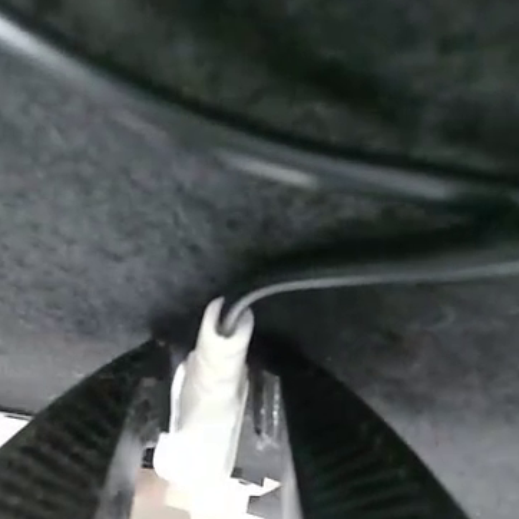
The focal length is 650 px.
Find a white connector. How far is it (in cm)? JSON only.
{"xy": [195, 455], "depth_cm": 12.6}
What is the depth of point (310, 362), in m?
0.116
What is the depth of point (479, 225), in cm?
6.7
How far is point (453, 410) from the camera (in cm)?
12.1
